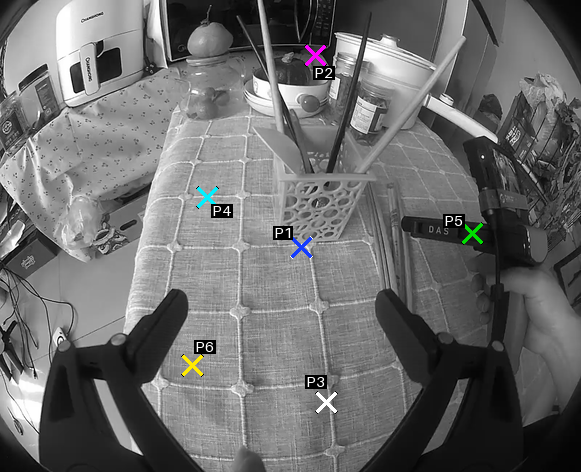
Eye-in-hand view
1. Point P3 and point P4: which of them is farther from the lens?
Point P4, by depth.
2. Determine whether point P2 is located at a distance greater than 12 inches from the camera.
yes
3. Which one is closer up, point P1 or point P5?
Point P5, by the look of it.
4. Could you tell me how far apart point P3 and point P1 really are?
~6.0 inches
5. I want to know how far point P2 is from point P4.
Approximately 23.6 inches.
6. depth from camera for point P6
The depth is 5.9 inches.
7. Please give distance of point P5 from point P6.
Somewhere around 9.9 inches.
